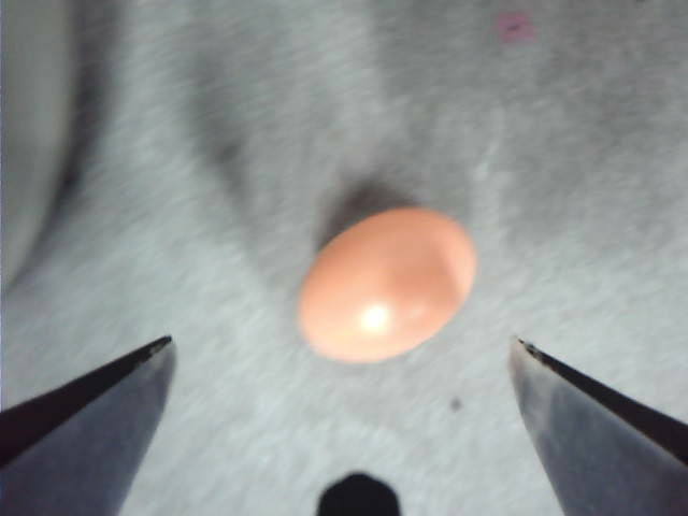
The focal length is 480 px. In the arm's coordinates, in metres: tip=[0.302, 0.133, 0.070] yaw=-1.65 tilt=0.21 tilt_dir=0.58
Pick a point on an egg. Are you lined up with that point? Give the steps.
Egg: at (390, 280)
Where the gripper would land: (364, 342)
Offset right in the image ≈ 0.006 m
Offset up in the image ≈ 0.020 m
Image right, in the arm's axes = (cos(yaw), sin(yaw)) = (cos(-1.65), sin(-1.65)) = (-0.079, -0.997)
Image up, in the arm's axes = (-sin(yaw), cos(yaw)) = (0.997, -0.079)
Move = offset right * image right + offset up * image up = 0.006 * (-0.079, -0.997) + 0.020 * (0.997, -0.079) = (0.019, -0.008) m
Target = tip + move = (0.302, 0.133) + (0.019, -0.008) = (0.321, 0.125) m
Distance to move = sqrt(0.019^2 + (-0.008)^2) = 0.021 m
Lined up (within 0.02 m)? 0.021 >= 0.02, so no
